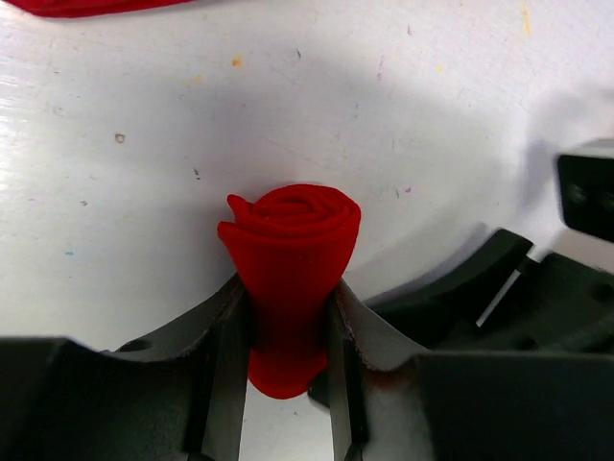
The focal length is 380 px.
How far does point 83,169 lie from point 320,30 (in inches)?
3.52

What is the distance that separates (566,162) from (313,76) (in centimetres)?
13.6

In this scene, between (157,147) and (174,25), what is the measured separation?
0.036 metres

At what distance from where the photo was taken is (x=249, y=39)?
11.9 centimetres

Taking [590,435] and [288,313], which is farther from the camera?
[288,313]

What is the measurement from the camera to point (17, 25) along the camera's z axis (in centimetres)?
9.3

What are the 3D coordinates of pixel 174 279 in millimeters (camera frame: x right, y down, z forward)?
(-48, 17, 138)

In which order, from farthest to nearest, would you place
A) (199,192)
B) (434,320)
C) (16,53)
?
1. (434,320)
2. (199,192)
3. (16,53)

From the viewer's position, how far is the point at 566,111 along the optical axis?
21.3cm

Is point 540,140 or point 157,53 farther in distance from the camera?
point 540,140

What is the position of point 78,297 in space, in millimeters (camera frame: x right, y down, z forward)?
(-76, 21, 124)

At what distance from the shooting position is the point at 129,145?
0.114 m

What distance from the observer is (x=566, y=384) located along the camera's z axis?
3.4 centimetres

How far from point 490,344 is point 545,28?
153 mm

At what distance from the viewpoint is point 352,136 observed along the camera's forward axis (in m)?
0.151

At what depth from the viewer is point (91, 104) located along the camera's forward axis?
106mm

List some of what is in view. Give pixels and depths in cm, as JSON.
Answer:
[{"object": "tight roll", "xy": [293, 240], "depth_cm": 10.8}]

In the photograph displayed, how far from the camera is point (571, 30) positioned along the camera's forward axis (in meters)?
0.189
